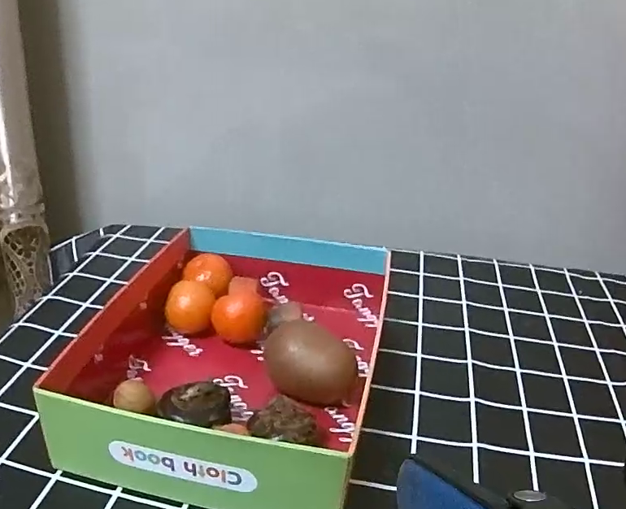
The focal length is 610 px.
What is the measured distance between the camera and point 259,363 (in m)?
0.419

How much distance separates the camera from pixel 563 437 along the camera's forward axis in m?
0.366

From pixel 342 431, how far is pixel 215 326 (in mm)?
144

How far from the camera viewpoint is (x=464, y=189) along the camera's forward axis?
2.053ft

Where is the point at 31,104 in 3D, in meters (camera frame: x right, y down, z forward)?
(-0.332, -0.189, 0.664)

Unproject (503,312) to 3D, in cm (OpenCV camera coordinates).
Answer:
(16.9, 4.8, 51.5)

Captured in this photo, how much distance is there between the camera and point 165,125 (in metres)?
0.653

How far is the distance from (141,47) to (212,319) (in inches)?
13.81

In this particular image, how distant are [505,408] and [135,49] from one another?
0.516 metres

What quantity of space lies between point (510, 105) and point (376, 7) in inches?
6.47

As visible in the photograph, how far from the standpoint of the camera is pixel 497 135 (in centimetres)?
60.0

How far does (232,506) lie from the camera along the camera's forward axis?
0.938 ft

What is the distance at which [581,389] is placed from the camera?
41.6cm

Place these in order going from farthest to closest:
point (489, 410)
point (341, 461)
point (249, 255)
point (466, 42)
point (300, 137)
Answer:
1. point (300, 137)
2. point (466, 42)
3. point (249, 255)
4. point (489, 410)
5. point (341, 461)

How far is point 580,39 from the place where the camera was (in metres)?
0.548

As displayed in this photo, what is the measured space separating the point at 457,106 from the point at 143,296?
14.55 inches

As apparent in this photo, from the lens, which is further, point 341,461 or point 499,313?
point 499,313

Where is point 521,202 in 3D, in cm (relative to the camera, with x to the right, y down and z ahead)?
(22.4, -5.7, 62.1)

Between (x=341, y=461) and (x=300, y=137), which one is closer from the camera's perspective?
(x=341, y=461)

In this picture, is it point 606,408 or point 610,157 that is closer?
point 606,408

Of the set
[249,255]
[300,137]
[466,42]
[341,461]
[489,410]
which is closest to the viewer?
[341,461]

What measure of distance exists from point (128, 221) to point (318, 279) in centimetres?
32.0

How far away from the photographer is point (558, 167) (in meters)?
0.600
